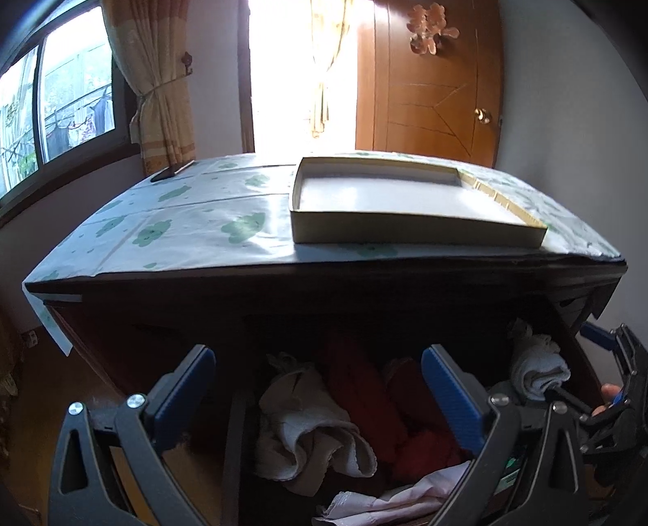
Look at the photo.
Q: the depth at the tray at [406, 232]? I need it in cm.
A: 19.0
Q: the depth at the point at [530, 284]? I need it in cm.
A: 20.1
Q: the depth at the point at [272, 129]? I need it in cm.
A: 246.9
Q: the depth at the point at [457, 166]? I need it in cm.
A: 58.6
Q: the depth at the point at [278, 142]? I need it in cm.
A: 256.1
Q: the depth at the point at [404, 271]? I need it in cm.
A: 18.0
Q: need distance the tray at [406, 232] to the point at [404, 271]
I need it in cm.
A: 3.3
